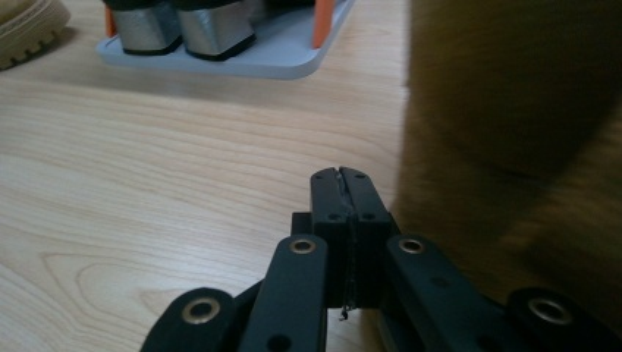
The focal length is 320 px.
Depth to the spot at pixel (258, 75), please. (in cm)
about 27.3 cm
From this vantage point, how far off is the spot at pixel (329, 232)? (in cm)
about 7.9 cm
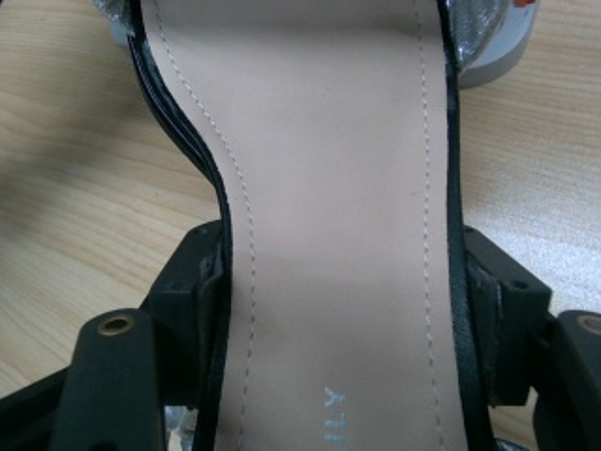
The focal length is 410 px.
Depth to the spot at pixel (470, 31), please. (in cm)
about 8.3 cm
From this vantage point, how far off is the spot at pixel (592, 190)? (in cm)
about 14.2 cm
